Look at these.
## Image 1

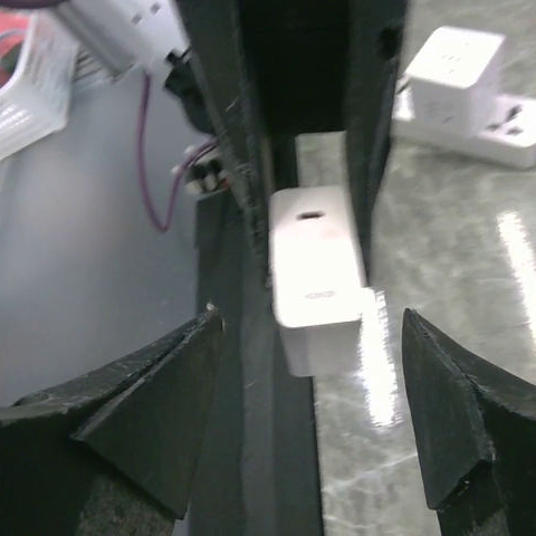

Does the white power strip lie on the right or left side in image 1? right
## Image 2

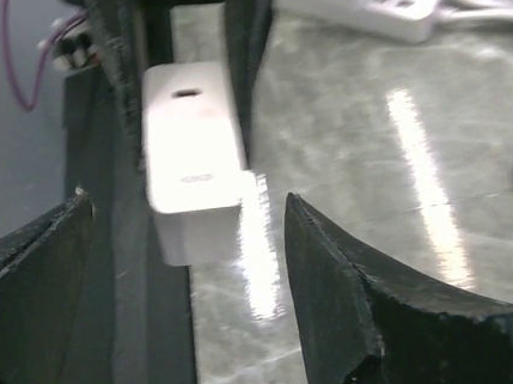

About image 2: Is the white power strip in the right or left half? right
